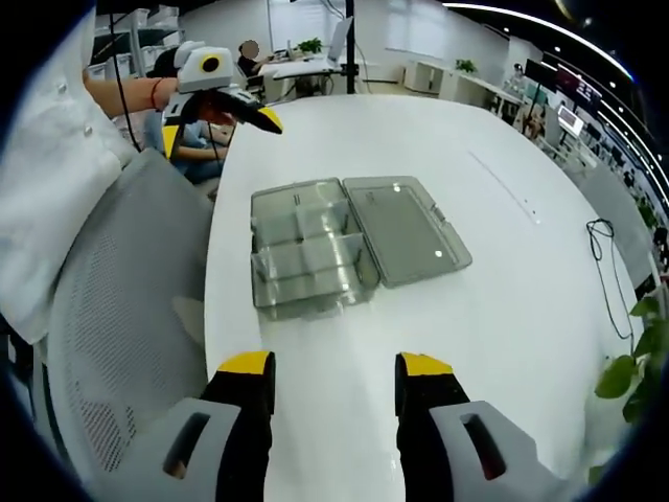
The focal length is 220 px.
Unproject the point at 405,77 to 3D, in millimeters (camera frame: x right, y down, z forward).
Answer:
(1477, -3769, 3378)

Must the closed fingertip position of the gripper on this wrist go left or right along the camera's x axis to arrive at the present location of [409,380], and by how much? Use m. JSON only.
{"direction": "right", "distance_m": 0.026}

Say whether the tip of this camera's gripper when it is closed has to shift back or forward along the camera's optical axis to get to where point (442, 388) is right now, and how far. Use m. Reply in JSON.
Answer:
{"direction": "back", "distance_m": 0.060}

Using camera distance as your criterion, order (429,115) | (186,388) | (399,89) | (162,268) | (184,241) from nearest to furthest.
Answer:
1. (186,388)
2. (162,268)
3. (184,241)
4. (429,115)
5. (399,89)

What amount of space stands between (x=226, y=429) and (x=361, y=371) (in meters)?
0.163

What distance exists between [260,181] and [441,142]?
42.7cm

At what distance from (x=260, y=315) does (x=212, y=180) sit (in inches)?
33.98

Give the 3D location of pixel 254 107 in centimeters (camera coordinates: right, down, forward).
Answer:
(-10.3, -19.1, 22.3)

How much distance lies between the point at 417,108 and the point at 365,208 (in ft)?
2.046

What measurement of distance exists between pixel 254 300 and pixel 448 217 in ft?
0.932

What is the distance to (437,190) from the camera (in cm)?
33.2

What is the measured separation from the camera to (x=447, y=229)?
0.808 ft

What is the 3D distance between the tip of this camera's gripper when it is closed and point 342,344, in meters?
0.080

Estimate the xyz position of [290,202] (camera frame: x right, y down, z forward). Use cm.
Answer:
(-6.0, -7.2, 28.4)

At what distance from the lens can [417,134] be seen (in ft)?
1.524

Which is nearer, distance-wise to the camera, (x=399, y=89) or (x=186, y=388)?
(x=186, y=388)

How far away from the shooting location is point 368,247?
0.214 m

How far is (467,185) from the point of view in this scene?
34.6 centimetres

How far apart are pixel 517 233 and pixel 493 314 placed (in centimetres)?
17.8

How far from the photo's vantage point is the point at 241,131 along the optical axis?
1.640ft

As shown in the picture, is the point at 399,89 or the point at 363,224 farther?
the point at 399,89

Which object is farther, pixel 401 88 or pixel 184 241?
pixel 401 88

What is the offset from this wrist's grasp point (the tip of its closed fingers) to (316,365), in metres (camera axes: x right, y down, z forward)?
(-0.022, 0.041, 0.065)

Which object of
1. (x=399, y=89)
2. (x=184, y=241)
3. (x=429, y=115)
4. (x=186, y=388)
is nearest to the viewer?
(x=186, y=388)

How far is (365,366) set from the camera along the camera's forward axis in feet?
0.619

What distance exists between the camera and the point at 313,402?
0.170 meters

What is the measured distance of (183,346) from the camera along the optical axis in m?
0.188
